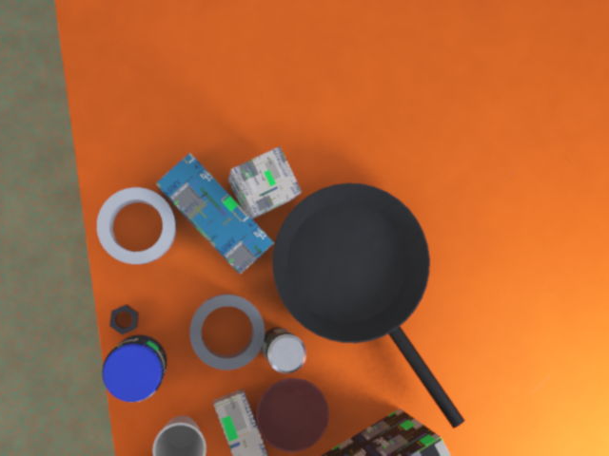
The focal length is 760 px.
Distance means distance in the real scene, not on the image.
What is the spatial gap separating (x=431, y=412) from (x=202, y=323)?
387mm

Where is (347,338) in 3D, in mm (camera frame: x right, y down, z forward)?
(65, 165, 1136)

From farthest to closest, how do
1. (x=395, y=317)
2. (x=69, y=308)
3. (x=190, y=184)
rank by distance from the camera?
(x=69, y=308), (x=395, y=317), (x=190, y=184)

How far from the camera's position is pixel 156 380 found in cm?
101.3

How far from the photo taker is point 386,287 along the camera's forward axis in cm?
118.5

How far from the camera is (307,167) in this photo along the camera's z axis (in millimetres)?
1183

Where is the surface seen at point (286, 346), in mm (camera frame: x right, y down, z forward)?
(-24, 160, 1029)

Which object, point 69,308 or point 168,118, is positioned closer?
point 168,118

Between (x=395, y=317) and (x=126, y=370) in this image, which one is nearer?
(x=126, y=370)

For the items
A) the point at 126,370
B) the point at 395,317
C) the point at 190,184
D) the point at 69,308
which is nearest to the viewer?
the point at 126,370

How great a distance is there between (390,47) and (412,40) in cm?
3.8

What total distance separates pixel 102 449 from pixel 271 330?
905 mm

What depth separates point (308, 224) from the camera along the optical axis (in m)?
1.174

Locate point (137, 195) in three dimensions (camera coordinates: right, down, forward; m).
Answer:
(-0.241, -0.047, 1.098)

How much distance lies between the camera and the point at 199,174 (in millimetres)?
1089

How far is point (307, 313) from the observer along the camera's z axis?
1.156 m

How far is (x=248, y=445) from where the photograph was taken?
111.4 centimetres

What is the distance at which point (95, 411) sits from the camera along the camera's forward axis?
1.832 metres

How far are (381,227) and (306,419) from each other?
0.316 meters

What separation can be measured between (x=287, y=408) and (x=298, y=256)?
0.759ft

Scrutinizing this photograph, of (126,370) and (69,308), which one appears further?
(69,308)

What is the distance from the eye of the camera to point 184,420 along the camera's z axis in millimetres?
1068

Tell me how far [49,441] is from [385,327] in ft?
3.449
